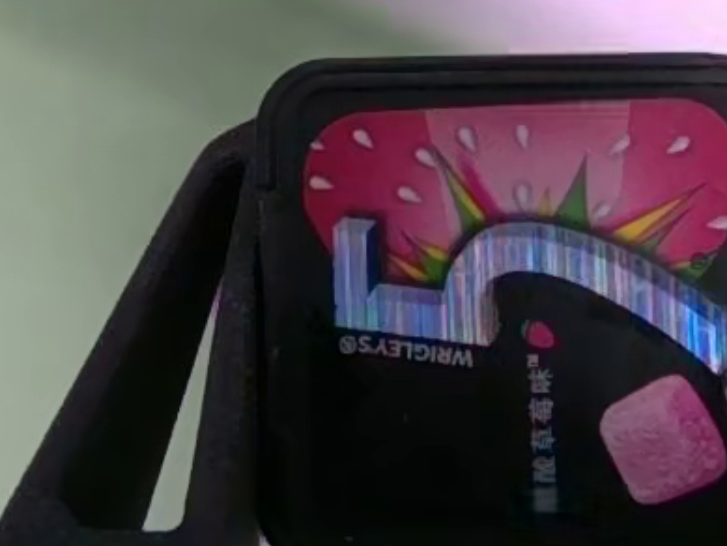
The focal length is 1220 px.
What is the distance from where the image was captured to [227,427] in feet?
0.32

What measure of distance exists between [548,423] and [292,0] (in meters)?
0.22

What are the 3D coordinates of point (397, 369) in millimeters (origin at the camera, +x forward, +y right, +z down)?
(100, 3, 8)

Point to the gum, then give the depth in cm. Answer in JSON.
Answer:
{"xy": [529, 320], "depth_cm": 9.8}

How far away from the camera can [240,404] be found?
98 mm

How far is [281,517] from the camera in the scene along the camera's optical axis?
104 mm

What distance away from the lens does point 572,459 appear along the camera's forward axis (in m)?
0.10

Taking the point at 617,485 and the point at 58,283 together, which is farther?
the point at 58,283

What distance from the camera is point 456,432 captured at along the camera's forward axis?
0.328 feet

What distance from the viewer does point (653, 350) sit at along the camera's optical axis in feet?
0.32

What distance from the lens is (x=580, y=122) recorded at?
0.10m

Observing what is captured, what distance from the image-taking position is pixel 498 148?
98 mm

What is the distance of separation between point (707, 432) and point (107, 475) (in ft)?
0.16

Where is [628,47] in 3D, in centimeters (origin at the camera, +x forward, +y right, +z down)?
(29.3, 6.5, -5.5)

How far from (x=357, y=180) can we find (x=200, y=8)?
0.22m
